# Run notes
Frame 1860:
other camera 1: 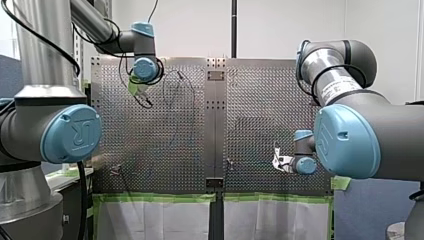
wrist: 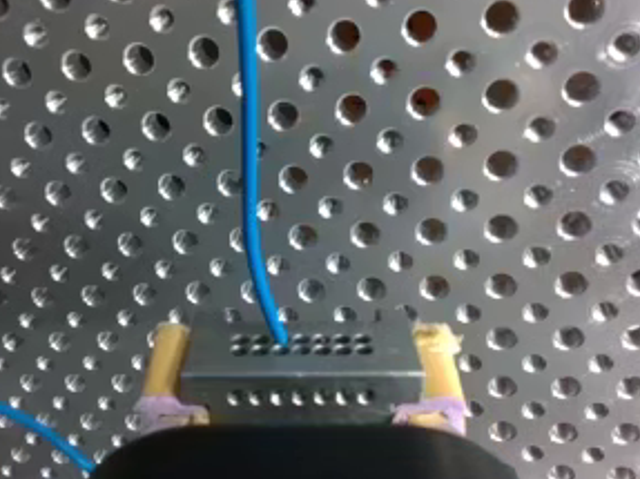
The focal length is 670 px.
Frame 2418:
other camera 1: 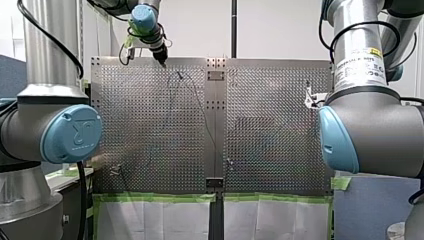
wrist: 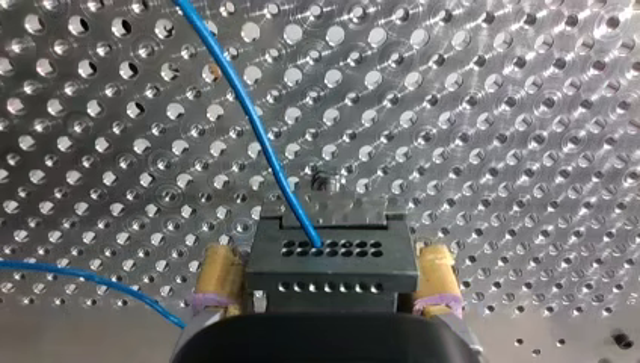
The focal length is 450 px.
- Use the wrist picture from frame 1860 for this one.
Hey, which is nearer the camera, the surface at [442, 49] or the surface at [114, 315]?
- The surface at [442, 49].
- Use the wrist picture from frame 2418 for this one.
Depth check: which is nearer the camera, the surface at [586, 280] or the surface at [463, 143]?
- The surface at [463, 143].
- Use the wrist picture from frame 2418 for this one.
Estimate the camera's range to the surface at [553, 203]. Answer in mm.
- 263 mm.
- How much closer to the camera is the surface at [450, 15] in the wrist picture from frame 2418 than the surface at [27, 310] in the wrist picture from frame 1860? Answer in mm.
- 34 mm.
